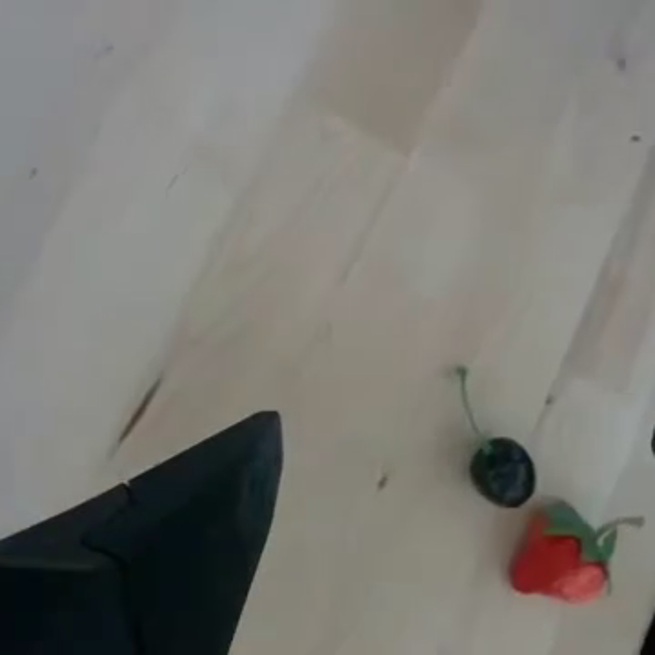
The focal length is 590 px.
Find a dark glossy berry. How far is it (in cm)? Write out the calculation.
Pixel: (499, 464)
Endpoints: (479, 448), (528, 497)
Size in the image = √((528 − 479)² + (497 − 448)²) = 69 px
Real size ≈ 2.4 cm
Depth = focal length × real size / size in the image = 590 × 2.4 / 69 = 20.5 cm
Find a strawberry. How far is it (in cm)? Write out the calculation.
Pixel: (564, 554)
Endpoints: (564, 600), (581, 522)
Size in the image = √((581 − 564)² + (600 − 522)²) = 80 px
Real size ≈ 3.0 cm
Depth = focal length × real size / size in the image = 590 × 3.0 / 80 = 22.1 cm
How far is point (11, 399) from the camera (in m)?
0.179
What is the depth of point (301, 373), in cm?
20.7
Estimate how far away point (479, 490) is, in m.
0.214
